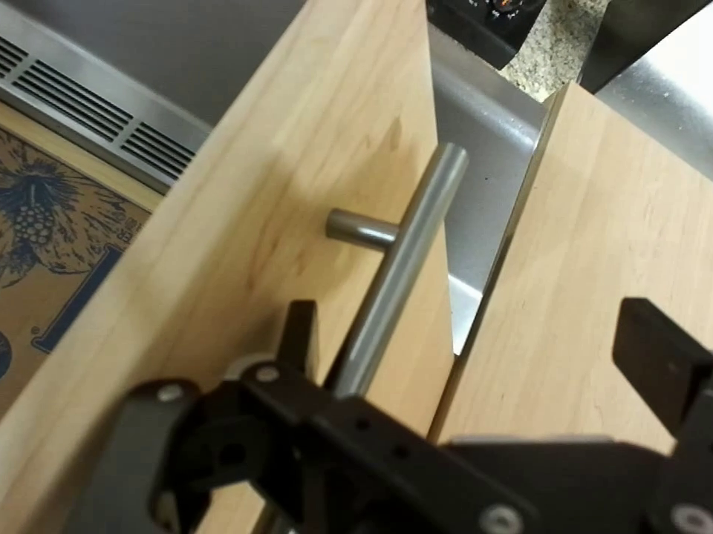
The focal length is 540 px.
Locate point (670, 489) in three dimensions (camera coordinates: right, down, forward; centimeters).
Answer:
(4.4, 3.1, 7.5)

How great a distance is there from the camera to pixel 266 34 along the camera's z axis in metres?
0.39

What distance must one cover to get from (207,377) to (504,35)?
0.95m

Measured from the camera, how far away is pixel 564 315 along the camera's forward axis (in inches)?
20.86

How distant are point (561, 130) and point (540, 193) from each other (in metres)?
0.09

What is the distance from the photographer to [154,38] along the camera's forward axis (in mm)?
415

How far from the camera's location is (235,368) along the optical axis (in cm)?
12.8

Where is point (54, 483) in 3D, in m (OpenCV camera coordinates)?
(-0.054, 0.039, 0.099)

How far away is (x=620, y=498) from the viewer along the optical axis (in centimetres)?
8.3

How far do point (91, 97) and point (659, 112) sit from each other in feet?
2.86

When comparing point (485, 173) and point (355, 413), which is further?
point (485, 173)

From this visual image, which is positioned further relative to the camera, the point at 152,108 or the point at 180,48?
the point at 152,108

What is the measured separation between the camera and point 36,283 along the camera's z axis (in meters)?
0.41

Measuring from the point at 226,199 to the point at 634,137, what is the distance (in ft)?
2.13

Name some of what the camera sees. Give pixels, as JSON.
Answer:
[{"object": "bar handle", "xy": [403, 262]}]

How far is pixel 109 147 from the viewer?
1.392 feet

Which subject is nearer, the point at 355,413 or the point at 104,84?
the point at 355,413

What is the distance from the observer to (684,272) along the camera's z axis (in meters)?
0.60
